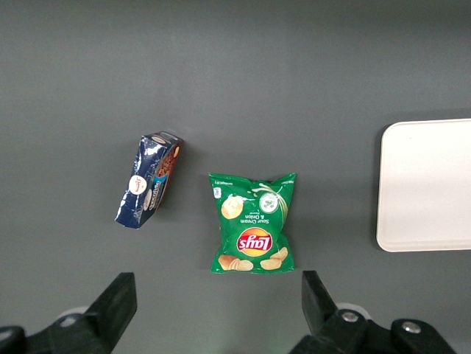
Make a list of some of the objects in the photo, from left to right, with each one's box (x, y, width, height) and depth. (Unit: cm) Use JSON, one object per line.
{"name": "dark blue snack box", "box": [115, 131, 68, 98], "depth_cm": 45.0}
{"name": "green chip bag", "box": [209, 173, 87, 101], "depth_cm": 51.5}
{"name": "white tray", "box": [377, 119, 94, 132], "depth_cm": 56.0}

